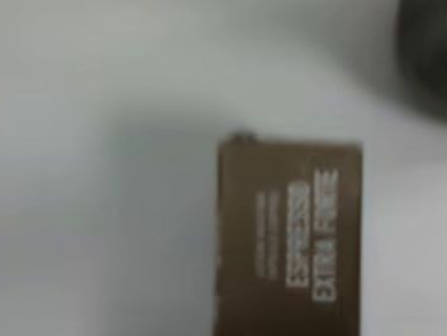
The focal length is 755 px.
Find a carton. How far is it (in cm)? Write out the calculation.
Location: (287, 279)
Endpoints: (216, 286), (358, 287)
Size in the image = √((358 - 216)² + (287 - 286)²) = 142 px
Actual size ≈ 2.8 cm
Depth = focal length · actual size / size in the image = 755 · 2.8 / 142 = 14.9 cm
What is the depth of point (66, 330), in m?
0.217
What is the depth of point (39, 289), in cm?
21.8
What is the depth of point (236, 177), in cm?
15.1
